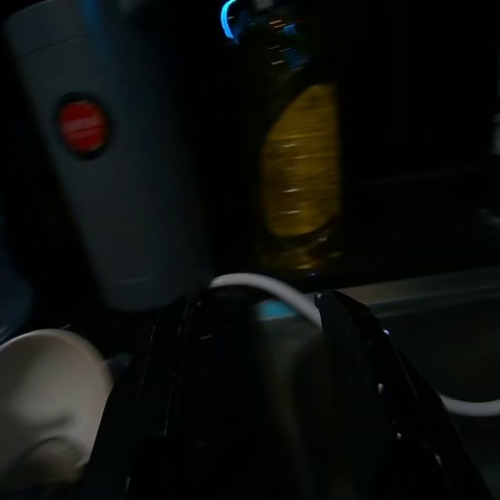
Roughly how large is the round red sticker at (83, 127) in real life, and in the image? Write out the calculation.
Real span: about 3.7 cm
Opposite edges: (76, 100), (91, 155)
Span in the image = sqrt((91 - 76)^2 + (155 - 100)^2) = 57 px
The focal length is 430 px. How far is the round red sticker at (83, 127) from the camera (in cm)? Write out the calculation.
Distance = focal length * real span / span in the image = 430 * 3.7 / 57 = 27.9 cm
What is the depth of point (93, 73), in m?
0.278
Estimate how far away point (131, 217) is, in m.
0.317
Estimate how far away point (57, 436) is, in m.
0.206
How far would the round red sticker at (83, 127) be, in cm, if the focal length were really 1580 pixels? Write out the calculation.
Distance = focal length * real span / span in the image = 1580 * 3.7 / 57 = 102.6 cm
